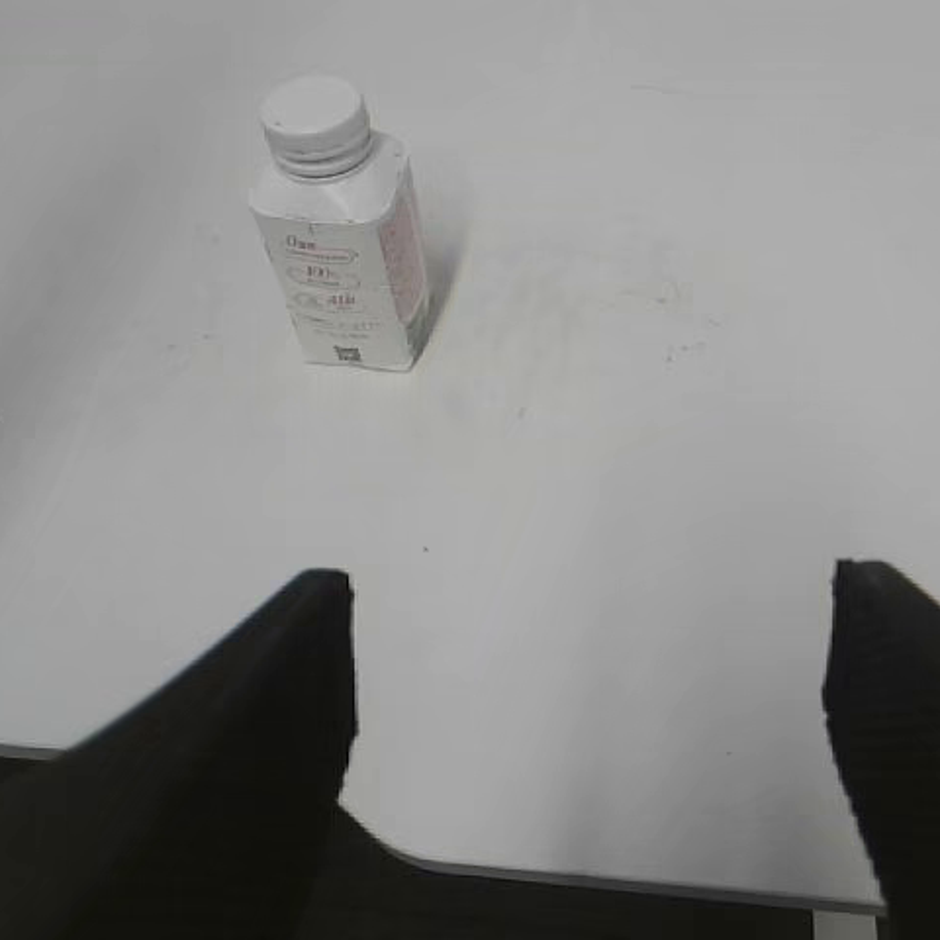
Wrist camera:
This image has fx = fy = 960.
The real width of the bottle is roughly 2.5 inches.
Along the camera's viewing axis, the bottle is 14.7 inches out.
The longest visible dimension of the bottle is 4.9 inches.
